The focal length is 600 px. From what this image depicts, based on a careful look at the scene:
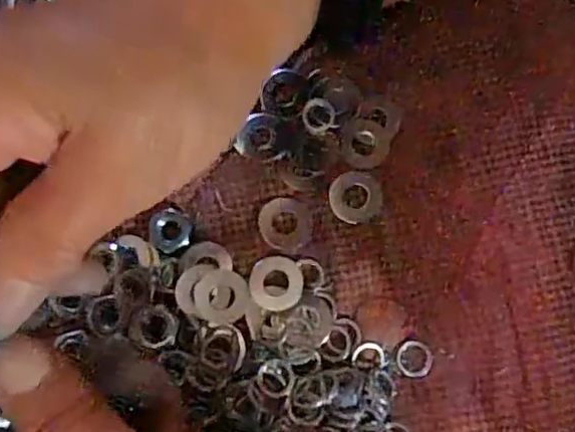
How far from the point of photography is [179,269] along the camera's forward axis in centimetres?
23.9

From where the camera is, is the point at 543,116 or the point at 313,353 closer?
the point at 313,353

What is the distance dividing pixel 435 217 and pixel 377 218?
24 millimetres

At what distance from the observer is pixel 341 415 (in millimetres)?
224

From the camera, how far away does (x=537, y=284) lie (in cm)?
24.3

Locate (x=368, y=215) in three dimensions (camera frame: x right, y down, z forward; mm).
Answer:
(33, 0, 245)

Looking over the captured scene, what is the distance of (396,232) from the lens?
0.245 metres

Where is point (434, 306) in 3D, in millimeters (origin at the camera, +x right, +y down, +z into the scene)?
(59, 37, 244)

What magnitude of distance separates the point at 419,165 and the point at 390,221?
28mm

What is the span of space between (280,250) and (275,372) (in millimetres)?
47

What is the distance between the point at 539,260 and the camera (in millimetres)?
245

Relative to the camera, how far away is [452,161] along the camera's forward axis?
0.253 metres

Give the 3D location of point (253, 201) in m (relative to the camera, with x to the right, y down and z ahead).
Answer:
(-0.014, -0.006, 0.248)

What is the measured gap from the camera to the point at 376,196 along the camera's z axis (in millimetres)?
247

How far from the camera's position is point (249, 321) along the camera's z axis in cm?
23.5

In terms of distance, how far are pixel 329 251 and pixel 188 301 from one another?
0.059 metres

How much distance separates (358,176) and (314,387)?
86 millimetres

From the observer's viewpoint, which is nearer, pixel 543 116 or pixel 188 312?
pixel 188 312

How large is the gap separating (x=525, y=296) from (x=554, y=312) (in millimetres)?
14

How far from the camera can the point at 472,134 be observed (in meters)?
0.255

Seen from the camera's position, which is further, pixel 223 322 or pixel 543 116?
pixel 543 116
